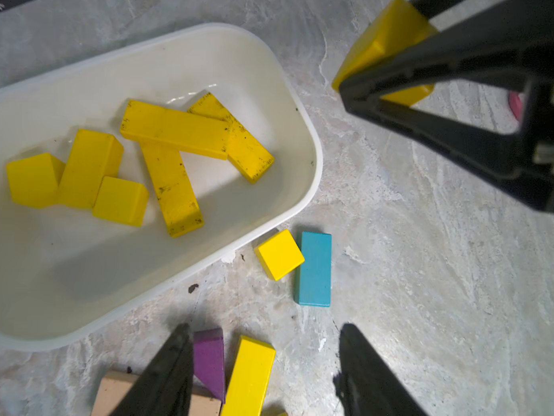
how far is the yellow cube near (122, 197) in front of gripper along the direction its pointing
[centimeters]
12.1 cm

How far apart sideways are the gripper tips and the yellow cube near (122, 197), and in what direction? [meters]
0.112 m to the left

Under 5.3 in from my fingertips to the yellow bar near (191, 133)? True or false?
false

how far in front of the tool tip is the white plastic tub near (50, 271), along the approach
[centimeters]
9.9 cm

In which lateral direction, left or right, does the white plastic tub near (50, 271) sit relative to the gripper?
left

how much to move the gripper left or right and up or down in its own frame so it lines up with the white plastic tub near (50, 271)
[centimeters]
17.2 cm to the left and 7.0 cm down

